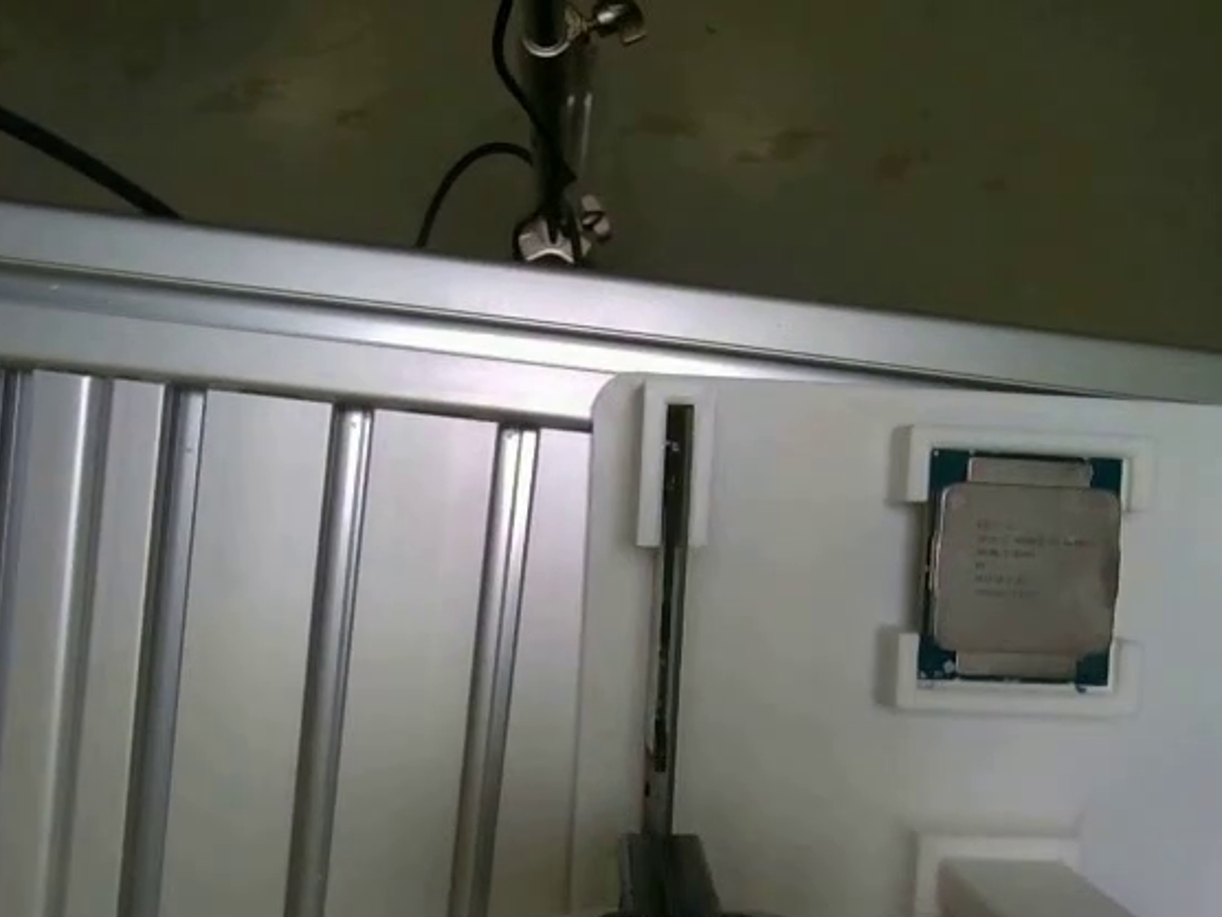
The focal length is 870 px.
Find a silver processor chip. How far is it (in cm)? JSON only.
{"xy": [1023, 594], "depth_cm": 19.1}
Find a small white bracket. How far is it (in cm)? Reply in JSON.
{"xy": [660, 394], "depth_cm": 17.8}
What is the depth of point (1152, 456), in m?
0.196
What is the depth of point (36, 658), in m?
0.204
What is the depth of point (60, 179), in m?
1.029
